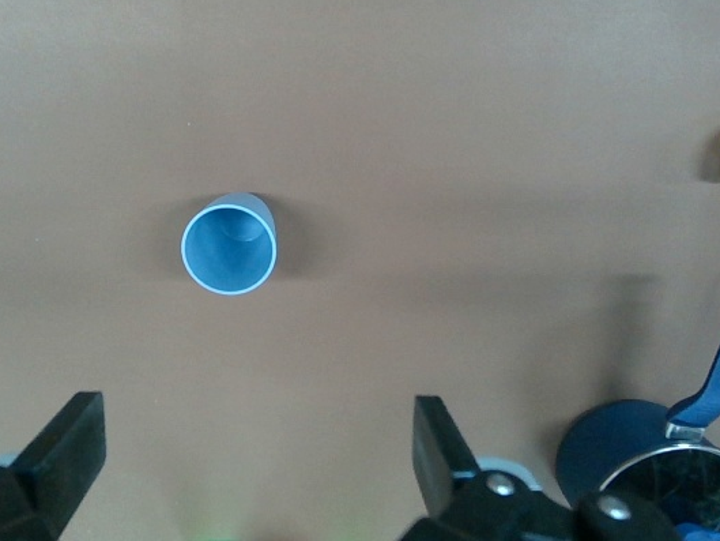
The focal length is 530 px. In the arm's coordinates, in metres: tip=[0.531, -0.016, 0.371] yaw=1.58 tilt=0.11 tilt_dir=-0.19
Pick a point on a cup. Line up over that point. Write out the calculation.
Cup: pixel (230, 240)
Going straight down, the gripper lands at: (292, 191)
Error right in the picture ≈ -0.063 m
Error up in the picture ≈ -0.048 m
Picture right, in the arm's axes = (cos(yaw), sin(yaw)) = (cos(1.58), sin(1.58)) = (-0.009, 1.000)
Picture up, in the arm's axes = (-sin(yaw), cos(yaw)) = (-1.000, -0.009)
Move = error right × picture right + error up × picture up = -0.063 × (-0.009, 1.000) + (-0.048) × (-1.000, -0.009) = (0.049, -0.063) m
Target = tip + move = (0.531, -0.016) + (0.049, -0.063) = (0.580, -0.079) m
Length of the move = √(0.049² + (-0.063)²) = 0.080 m
Lined up before the move (within 0.02 m)? 0.080 ≥ 0.02, so no
